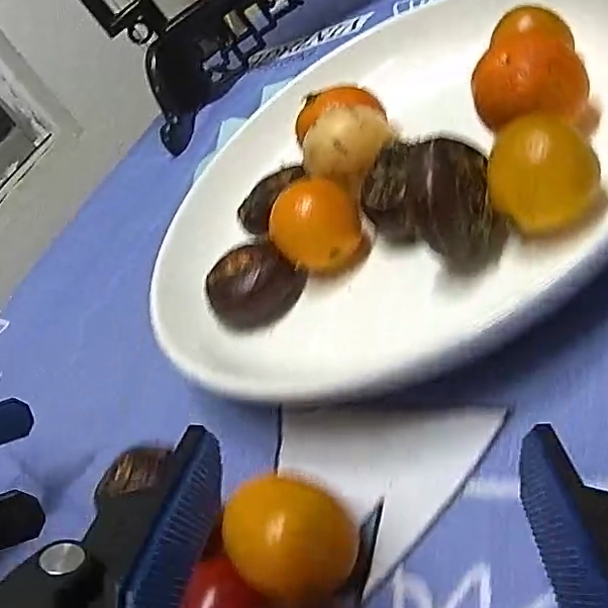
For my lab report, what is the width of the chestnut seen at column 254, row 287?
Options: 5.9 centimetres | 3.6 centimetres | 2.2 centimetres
3.6 centimetres
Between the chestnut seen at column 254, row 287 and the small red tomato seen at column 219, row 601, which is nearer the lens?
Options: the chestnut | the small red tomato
the small red tomato
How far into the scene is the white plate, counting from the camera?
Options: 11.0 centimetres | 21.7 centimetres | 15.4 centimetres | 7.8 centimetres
21.7 centimetres
